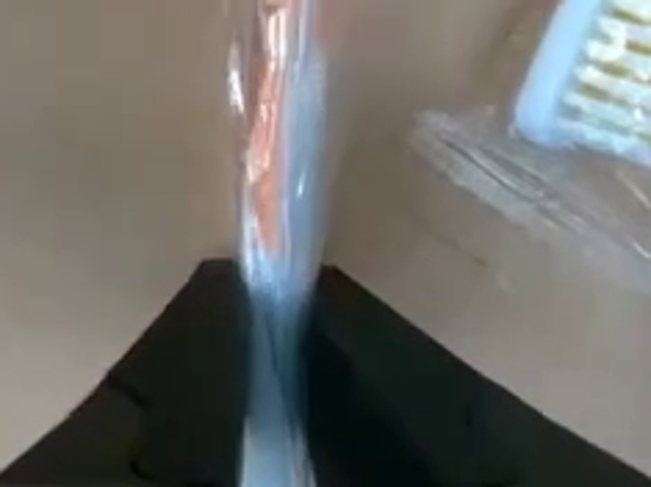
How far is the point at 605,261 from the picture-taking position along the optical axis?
114 millimetres

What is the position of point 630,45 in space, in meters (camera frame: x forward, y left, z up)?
(0.104, -0.033, 0.022)

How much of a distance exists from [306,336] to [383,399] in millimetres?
23

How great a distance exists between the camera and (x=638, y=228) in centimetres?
11.3

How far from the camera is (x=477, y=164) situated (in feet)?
0.351

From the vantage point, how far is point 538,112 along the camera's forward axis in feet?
0.341

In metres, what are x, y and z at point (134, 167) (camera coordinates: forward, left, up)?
(0.099, 0.022, 0.009)

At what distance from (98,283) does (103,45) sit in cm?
2.8

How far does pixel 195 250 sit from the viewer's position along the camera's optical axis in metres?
0.104

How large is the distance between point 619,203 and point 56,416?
7.2cm

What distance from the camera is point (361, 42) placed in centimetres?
10.0

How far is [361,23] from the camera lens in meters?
0.099

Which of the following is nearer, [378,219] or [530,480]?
[530,480]

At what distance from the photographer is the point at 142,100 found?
9.7 centimetres

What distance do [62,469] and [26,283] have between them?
0.146 feet

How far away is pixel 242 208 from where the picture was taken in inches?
4.06

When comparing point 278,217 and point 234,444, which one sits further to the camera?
point 278,217

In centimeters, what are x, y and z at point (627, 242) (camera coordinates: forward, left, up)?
(11.4, -3.5, 0.0)

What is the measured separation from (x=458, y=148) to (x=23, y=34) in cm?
5.1

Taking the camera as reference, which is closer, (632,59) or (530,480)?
(530,480)

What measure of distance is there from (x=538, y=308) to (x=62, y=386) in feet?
0.190
